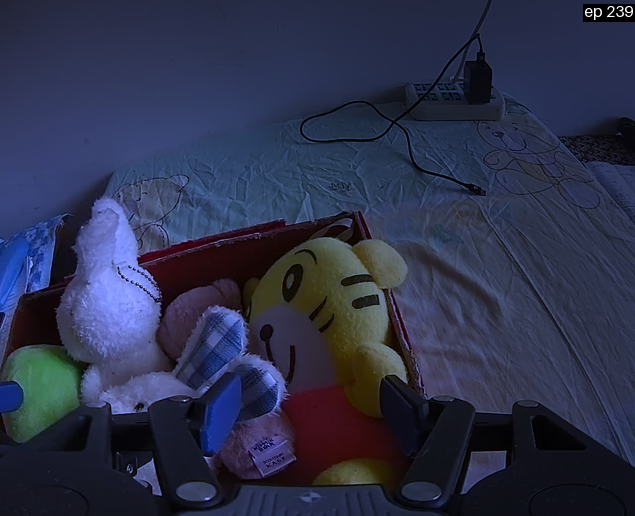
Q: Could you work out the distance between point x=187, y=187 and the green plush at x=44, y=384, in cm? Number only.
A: 39.5
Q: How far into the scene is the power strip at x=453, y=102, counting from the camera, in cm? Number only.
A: 56.4
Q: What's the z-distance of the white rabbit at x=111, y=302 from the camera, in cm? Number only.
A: 20.7
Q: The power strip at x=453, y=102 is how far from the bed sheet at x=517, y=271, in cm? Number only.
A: 33.2
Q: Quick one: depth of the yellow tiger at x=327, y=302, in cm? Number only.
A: 19.6
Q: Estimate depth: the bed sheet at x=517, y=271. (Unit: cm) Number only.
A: 37.0
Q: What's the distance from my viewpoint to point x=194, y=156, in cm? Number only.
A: 60.0
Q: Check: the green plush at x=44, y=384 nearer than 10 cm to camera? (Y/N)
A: N
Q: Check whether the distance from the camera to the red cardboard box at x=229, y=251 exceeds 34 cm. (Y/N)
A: N
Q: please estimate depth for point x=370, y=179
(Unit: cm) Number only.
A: 49.9
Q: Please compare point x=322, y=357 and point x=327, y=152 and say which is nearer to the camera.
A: point x=322, y=357
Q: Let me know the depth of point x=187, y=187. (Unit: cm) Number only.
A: 54.1
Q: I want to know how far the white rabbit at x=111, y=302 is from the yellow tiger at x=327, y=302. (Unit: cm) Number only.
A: 13.0
